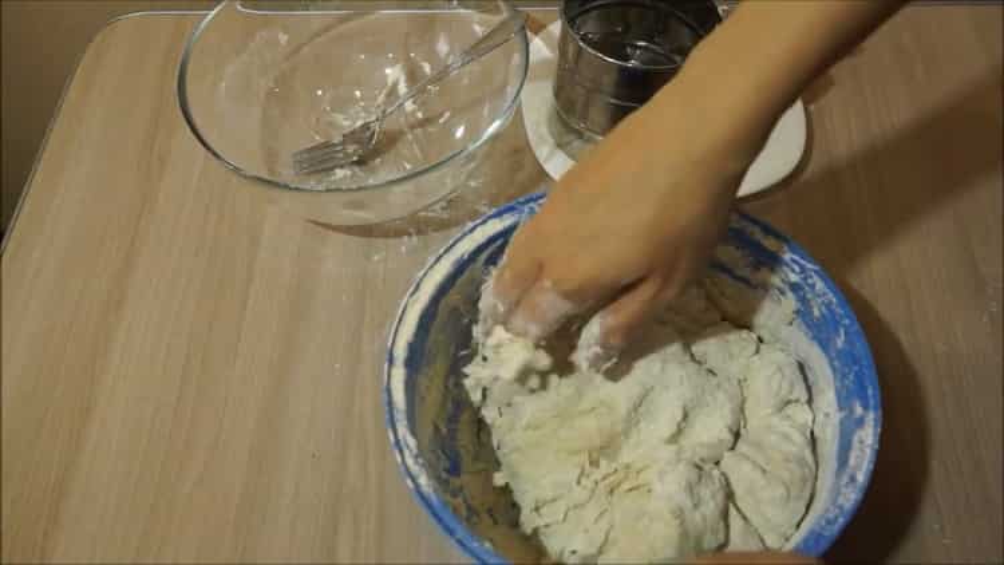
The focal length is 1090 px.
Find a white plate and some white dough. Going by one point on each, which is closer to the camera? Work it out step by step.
White plate: pixel (562, 159), depth: about 70.6 cm
White dough: pixel (652, 442), depth: about 58.4 cm
Depths: 58.4 < 70.6
Closer: white dough
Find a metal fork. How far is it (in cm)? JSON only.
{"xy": [374, 126], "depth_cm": 71.8}
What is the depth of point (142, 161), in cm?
70.9
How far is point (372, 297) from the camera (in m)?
0.666
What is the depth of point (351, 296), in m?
0.665
